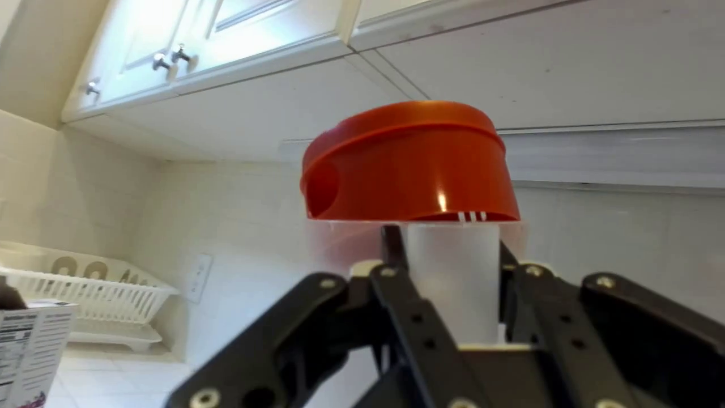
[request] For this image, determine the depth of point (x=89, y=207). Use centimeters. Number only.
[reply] 127.2
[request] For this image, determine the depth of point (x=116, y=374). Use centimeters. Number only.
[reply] 73.4
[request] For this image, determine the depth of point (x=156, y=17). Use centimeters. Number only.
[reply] 77.1
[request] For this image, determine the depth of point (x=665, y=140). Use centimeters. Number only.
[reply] 36.7
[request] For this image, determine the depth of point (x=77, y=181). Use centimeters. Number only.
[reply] 124.2
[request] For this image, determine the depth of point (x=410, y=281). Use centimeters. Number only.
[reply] 12.0
